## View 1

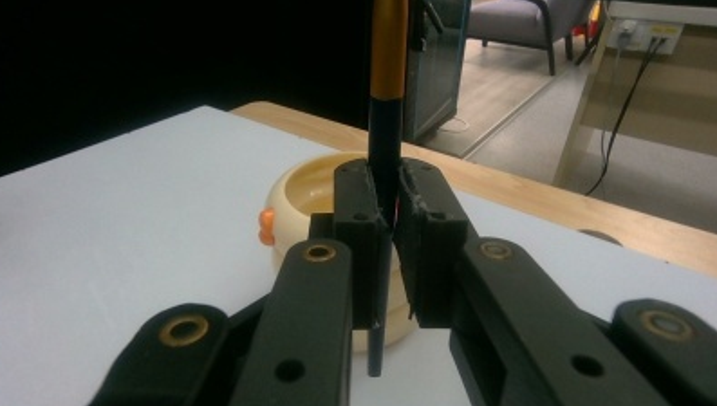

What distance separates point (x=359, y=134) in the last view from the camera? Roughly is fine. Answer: roughly 56 centimetres
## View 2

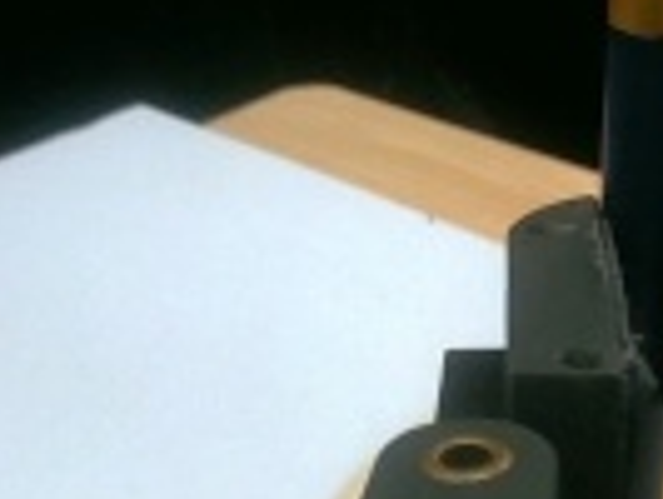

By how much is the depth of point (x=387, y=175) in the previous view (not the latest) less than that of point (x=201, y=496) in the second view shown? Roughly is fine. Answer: 22 centimetres
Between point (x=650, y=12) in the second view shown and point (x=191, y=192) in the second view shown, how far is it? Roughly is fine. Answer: roughly 41 centimetres
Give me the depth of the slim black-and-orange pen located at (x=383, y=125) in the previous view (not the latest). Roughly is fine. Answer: roughly 10 centimetres
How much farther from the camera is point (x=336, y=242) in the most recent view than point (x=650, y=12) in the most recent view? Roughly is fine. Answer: roughly 35 centimetres
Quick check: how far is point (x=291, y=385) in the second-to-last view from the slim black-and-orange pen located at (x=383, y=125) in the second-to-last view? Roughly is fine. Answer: roughly 7 centimetres
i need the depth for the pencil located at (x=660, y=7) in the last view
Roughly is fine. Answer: roughly 9 centimetres
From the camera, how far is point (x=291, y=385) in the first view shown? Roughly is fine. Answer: roughly 5 centimetres
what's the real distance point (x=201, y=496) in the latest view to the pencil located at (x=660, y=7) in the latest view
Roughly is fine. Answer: roughly 26 centimetres
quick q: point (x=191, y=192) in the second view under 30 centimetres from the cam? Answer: no
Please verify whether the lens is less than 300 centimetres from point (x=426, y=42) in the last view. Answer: yes
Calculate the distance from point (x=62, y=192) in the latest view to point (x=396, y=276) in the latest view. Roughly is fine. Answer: roughly 17 centimetres
